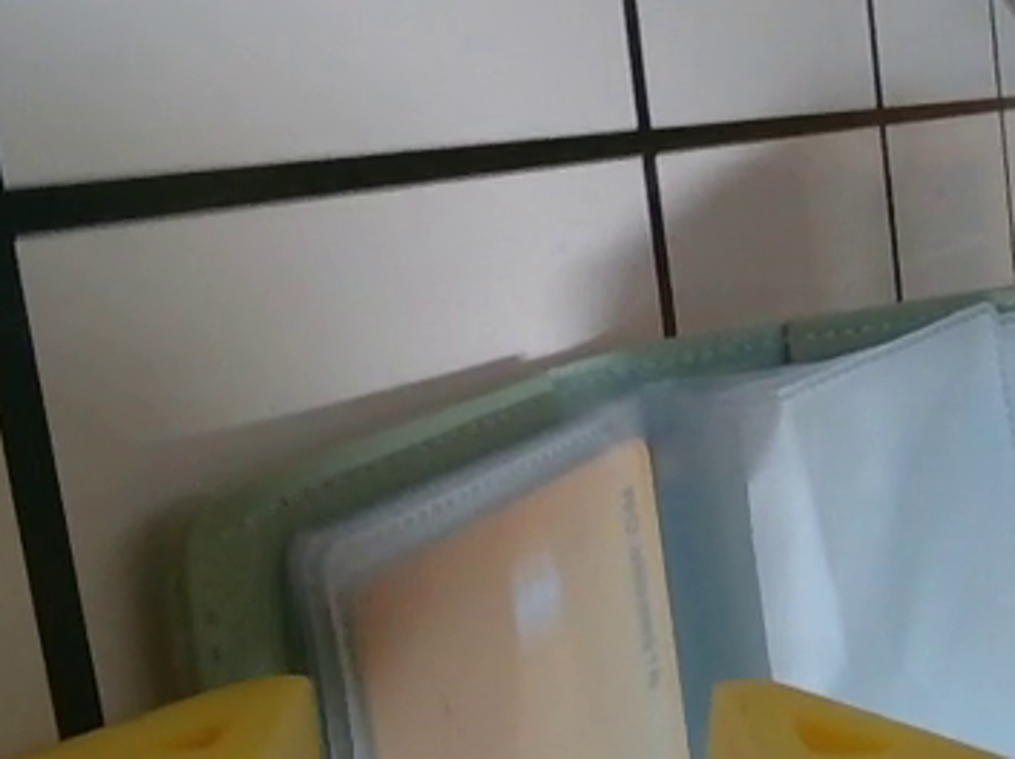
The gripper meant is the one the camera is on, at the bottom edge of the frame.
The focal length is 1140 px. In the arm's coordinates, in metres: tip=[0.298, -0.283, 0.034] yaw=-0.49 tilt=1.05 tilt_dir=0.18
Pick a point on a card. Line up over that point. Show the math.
Card: pixel (504, 743)
Spot straight below the gripper: (381, 706)
Error right in the image: about 0.017 m
Error up in the image: about -0.007 m
Image right, in the arm's axes = (cos(yaw), sin(yaw)) = (cos(-0.49), sin(-0.49)) = (0.882, -0.471)
Image up, in the arm's axes = (-sin(yaw), cos(yaw)) = (0.471, 0.882)
Move = error right * image right + error up * image up = 0.017 * (0.882, -0.471) + (-0.007) * (0.471, 0.882) = (0.012, -0.014) m
New position = tip + move = (0.298, -0.283) + (0.012, -0.014) = (0.310, -0.297) m
Length of the move = sqrt(0.012^2 + (-0.014)^2) = 0.018 m
Lined up to begin with (within 0.02 m)? 0.018 < 0.02, so yes
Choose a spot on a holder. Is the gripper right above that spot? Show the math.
Holder: pixel (251, 585)
Spot straight below the gripper: (381, 706)
Error right in the image: about -0.010 m
Error up in the image: about 0.012 m
Image right, in the arm's axes = (cos(yaw), sin(yaw)) = (cos(-0.49), sin(-0.49)) = (0.882, -0.471)
Image up, in the arm's axes = (-sin(yaw), cos(yaw)) = (0.471, 0.882)
Move = error right * image right + error up * image up = -0.010 * (0.882, -0.471) + 0.012 * (0.471, 0.882) = (-0.003, 0.015) m
New position = tip + move = (0.298, -0.283) + (-0.003, 0.015) = (0.295, -0.268) m
Length of the move = sqrt((-0.003)^2 + 0.015^2) = 0.015 m
Lined up (within 0.02 m)? 0.015 < 0.02, so yes
